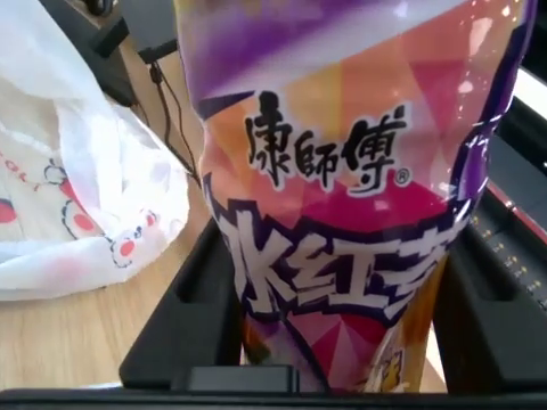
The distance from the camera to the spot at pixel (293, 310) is 3.1in.
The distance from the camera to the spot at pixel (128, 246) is 10.8in.
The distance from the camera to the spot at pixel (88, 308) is 10.9in.
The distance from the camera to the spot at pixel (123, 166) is 15.3in.
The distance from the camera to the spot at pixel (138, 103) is 25.0in.
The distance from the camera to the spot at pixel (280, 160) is 2.5in.
